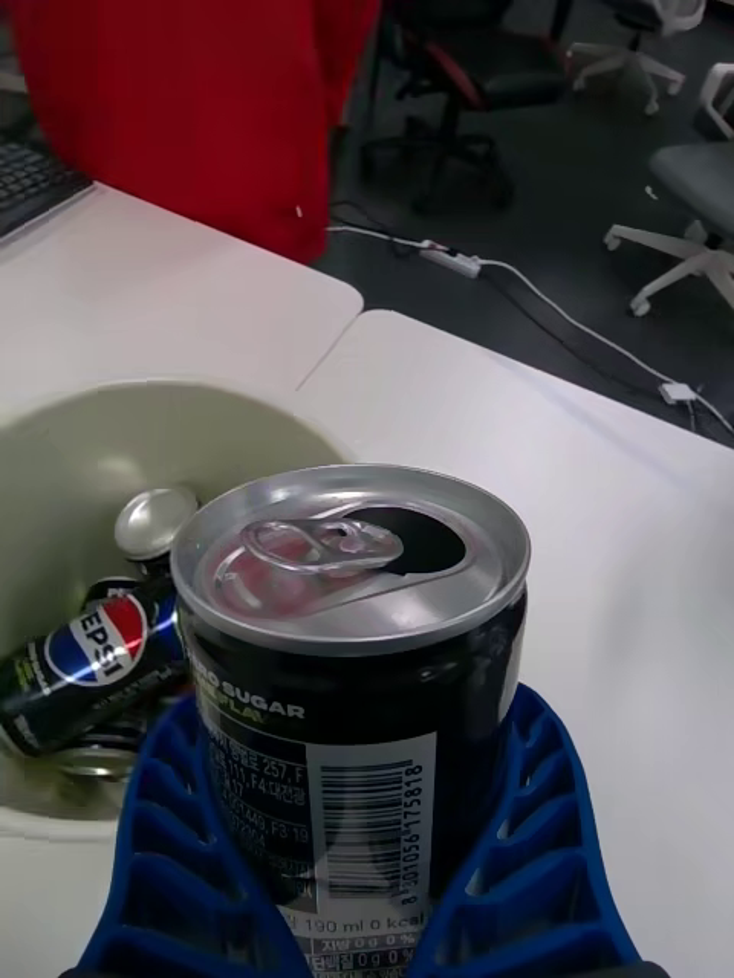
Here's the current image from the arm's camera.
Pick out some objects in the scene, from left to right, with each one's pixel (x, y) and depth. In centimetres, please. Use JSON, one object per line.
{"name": "beige plastic bin", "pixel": [68, 466], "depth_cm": 31.3}
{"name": "red cloth", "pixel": [219, 113], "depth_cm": 69.9}
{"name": "white power strip", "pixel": [468, 266], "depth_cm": 214.5}
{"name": "black office chair", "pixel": [479, 64], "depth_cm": 197.9}
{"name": "white power strip", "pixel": [675, 393], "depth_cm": 192.1}

